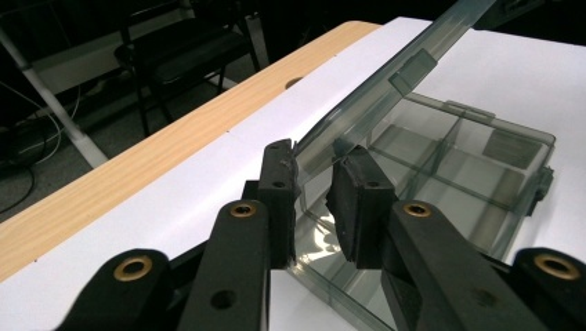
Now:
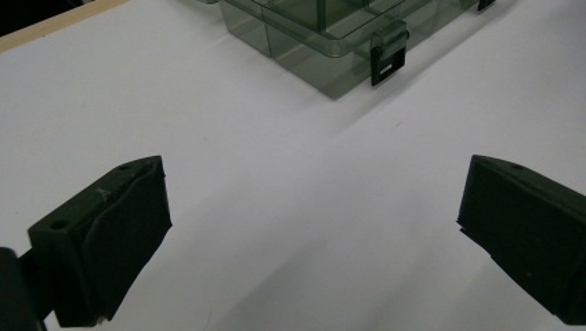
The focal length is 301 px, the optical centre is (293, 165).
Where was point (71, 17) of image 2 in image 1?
[59, 203]
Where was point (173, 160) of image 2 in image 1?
out of view
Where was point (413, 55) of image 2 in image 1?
hidden
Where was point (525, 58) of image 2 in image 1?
out of view
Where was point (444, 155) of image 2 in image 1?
out of view
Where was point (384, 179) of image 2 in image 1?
out of view
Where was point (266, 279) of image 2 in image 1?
out of view
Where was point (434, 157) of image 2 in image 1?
out of view
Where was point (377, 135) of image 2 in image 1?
out of view
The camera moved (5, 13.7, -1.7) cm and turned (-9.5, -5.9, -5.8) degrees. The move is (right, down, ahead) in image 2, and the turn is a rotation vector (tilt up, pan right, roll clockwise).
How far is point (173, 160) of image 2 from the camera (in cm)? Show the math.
In image 1: out of view, so can't triangulate
Depth ~ 17.1 cm
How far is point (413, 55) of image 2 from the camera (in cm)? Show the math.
In image 1: hidden, so can't triangulate
Depth ~ 20.5 cm
